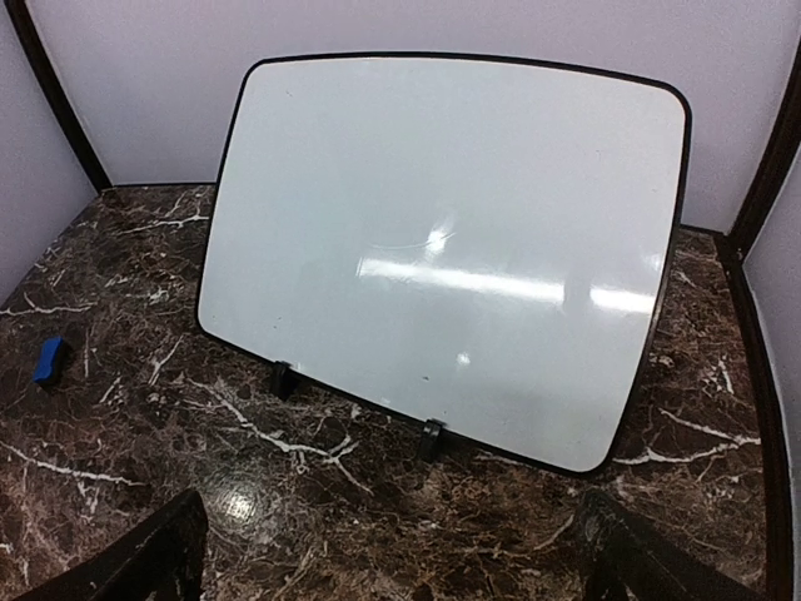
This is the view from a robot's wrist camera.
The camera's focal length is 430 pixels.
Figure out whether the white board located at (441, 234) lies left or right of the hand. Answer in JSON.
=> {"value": "right"}
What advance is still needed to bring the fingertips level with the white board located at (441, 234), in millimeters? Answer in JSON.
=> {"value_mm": 245}
